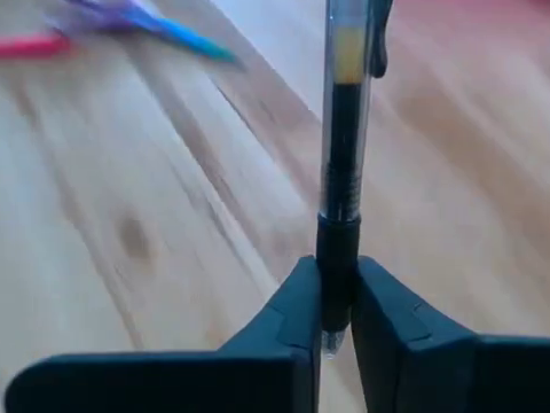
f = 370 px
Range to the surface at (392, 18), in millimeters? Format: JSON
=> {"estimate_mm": 287}
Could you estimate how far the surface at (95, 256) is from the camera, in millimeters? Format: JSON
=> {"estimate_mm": 265}
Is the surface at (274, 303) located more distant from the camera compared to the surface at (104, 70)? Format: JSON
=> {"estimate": false}
